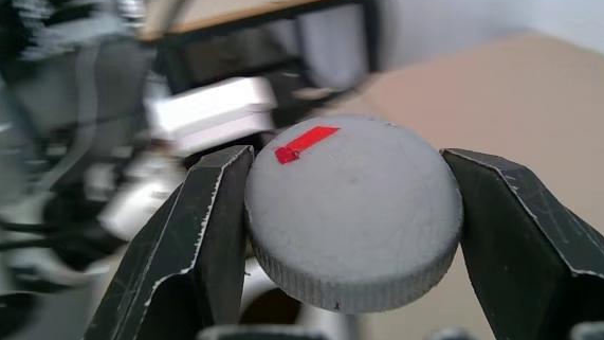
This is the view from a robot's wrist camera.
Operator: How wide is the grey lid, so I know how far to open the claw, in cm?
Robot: Approximately 4.4cm
